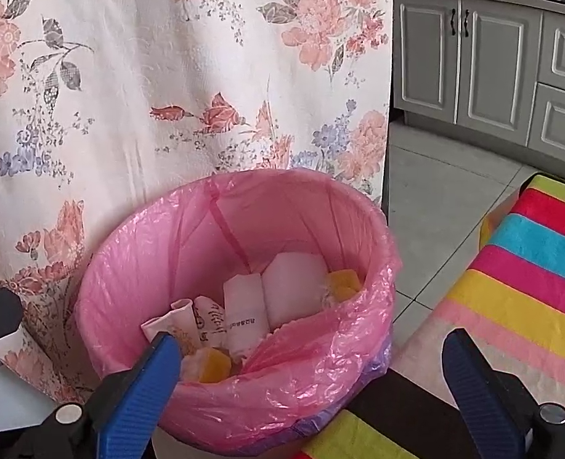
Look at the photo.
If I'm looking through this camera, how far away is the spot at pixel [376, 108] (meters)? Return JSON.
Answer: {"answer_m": 0.584}
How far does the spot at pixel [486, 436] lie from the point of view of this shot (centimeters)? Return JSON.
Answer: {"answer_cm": 6.9}
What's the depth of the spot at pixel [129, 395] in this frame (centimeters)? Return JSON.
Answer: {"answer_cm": 8.1}
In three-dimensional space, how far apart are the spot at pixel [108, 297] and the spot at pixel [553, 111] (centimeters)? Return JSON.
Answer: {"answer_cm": 172.7}
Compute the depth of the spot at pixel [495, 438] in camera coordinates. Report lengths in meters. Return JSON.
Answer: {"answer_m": 0.066}
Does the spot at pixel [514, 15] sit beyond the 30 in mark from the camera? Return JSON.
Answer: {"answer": true}
